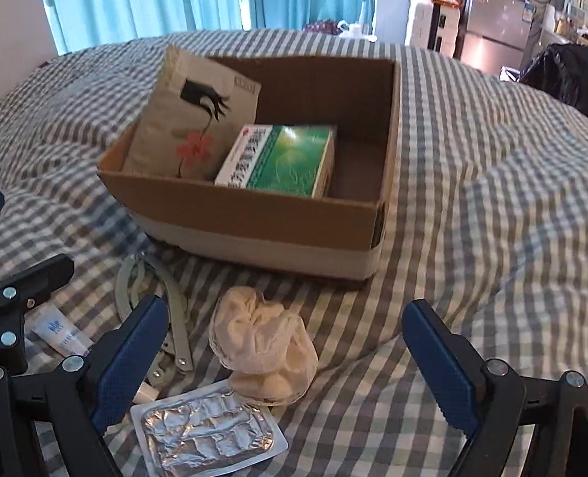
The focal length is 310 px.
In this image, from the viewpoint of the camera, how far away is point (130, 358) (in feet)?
0.258

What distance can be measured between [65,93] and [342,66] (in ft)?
1.499

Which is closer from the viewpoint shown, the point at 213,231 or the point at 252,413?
the point at 252,413

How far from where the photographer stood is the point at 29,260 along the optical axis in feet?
0.679

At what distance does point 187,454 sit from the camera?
0.535 feet

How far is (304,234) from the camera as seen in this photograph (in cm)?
19.6

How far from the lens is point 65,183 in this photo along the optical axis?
0.280 metres

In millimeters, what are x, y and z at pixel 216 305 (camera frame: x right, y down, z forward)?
(-65, 57, 257)

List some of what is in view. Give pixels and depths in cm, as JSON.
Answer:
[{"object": "white tube", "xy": [57, 331], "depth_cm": 19.2}, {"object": "grey-and-white checked quilt", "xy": [515, 253], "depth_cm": 24.8}, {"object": "cardboard box", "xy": [265, 221], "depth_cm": 19.6}, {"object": "beige paper pouch", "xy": [189, 120], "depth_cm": 23.8}, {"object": "foil blister pack", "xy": [205, 430], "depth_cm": 17.7}, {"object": "green medicine box", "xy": [281, 160], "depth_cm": 22.9}]

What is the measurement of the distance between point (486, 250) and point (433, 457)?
0.183 metres

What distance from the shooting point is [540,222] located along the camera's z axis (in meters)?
0.251

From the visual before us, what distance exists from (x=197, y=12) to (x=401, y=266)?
1738 mm

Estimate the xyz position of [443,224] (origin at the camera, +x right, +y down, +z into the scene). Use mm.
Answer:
(145, -11, 281)

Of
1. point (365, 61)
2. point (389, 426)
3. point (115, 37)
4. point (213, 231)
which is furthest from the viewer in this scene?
point (115, 37)

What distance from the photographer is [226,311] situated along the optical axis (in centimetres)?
22.5

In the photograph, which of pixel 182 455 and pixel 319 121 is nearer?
pixel 182 455

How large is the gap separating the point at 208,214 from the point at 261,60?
0.189 meters

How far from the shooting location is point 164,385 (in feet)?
0.713
